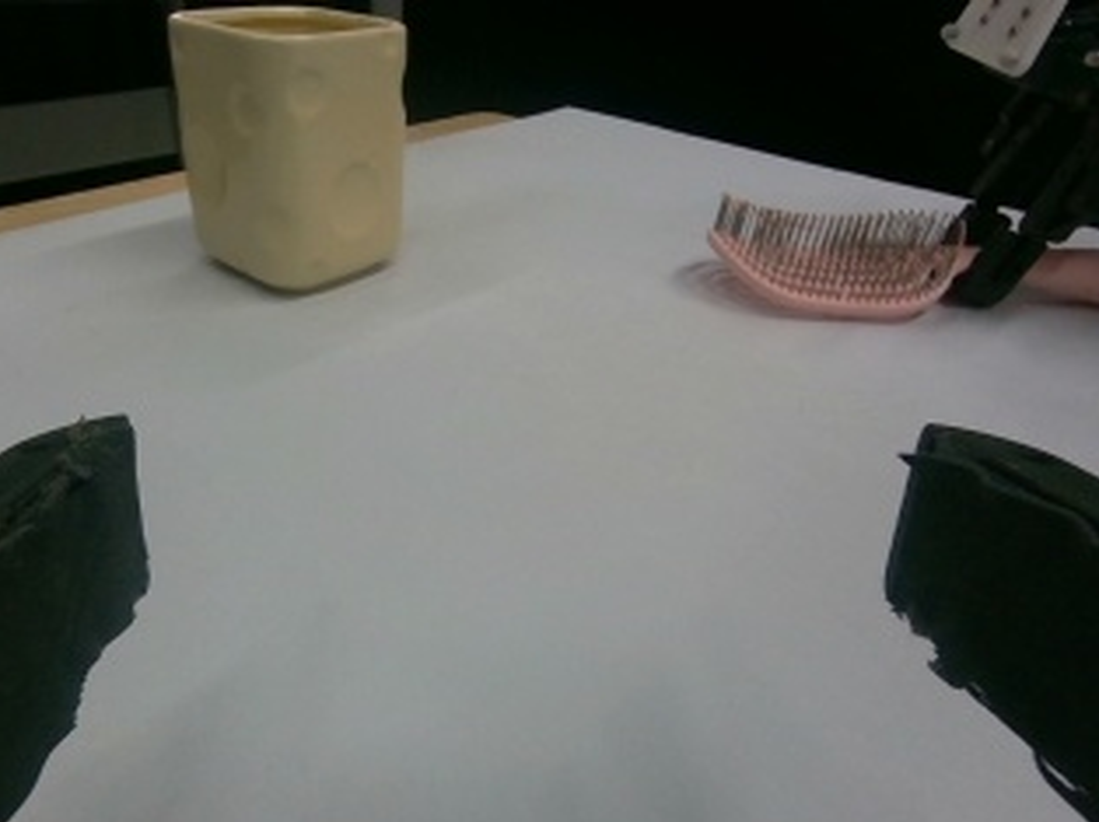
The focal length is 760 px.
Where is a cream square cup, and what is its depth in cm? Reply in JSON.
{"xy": [288, 71], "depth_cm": 29.3}
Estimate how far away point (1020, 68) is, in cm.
30.7
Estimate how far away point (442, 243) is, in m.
0.417
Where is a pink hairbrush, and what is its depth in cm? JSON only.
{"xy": [862, 267], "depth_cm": 37.4}
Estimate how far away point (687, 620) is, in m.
0.203
